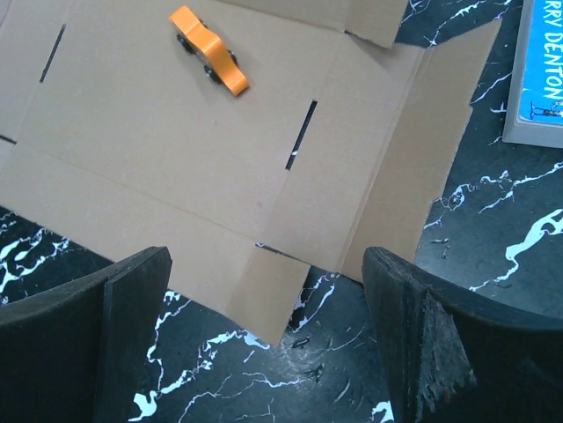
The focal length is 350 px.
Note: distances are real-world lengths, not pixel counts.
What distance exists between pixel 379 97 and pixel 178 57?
18.2 centimetres

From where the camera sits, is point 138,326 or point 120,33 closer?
point 138,326

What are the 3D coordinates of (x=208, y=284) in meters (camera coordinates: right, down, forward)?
(-0.057, 0.054, 0.268)

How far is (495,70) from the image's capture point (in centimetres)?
24.5

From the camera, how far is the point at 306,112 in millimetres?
275

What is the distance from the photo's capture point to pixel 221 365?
0.831 feet

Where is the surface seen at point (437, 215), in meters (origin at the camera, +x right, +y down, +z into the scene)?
(0.106, 0.000, 0.235)

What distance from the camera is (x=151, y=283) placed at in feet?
0.414

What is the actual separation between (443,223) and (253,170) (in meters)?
0.145

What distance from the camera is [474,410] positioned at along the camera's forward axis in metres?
0.069

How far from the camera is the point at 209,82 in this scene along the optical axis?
0.300m

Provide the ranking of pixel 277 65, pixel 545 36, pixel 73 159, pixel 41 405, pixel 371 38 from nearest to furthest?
pixel 41 405 → pixel 545 36 → pixel 371 38 → pixel 277 65 → pixel 73 159

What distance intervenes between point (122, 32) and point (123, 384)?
1.078 ft

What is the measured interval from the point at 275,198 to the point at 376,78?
120mm

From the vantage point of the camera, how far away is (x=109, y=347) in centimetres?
9.5

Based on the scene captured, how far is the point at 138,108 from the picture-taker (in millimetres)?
310

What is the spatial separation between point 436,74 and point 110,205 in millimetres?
281

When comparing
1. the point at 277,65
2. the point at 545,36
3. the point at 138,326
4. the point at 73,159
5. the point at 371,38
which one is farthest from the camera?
the point at 73,159

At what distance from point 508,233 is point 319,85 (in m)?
0.173

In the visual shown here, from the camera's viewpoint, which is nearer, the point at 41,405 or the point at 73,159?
the point at 41,405

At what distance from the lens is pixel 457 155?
24.0 cm

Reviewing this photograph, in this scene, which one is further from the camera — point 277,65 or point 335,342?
point 277,65

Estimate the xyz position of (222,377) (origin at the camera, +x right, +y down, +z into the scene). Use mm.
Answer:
(-44, 119, 251)
